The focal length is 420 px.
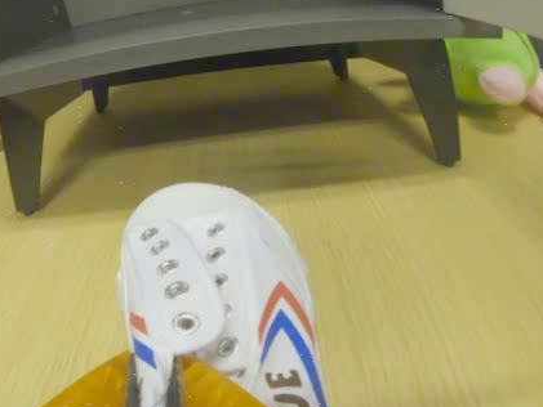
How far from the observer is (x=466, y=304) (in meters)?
0.206

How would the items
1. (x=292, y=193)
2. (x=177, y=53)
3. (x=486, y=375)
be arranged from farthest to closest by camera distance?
1. (x=292, y=193)
2. (x=177, y=53)
3. (x=486, y=375)

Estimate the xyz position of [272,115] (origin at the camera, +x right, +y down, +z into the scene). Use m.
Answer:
(0.005, -0.105, 0.435)

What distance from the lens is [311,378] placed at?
0.137 meters

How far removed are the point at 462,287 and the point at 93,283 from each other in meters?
0.213

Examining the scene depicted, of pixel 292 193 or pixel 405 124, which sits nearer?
pixel 292 193

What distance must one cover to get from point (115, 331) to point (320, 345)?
104mm

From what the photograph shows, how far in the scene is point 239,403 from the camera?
0.360 ft

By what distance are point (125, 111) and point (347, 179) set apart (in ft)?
1.009

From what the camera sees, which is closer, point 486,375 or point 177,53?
point 486,375

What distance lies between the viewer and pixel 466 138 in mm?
369

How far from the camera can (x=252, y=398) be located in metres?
0.113

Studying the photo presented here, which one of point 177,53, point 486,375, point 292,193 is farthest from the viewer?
point 292,193

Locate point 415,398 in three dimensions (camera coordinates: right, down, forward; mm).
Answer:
(70, 95, 161)

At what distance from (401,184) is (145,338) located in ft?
0.756

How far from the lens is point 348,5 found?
0.923ft

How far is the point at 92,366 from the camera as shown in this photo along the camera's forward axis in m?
0.176

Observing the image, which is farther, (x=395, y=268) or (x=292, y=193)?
(x=292, y=193)

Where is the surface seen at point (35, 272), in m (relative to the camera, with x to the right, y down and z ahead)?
(-0.148, 0.052, 0.237)

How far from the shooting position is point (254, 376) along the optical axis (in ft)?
0.450

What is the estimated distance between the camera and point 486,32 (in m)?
0.222

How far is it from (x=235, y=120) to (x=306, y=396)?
34.7cm

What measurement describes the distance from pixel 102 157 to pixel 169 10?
7.48 inches
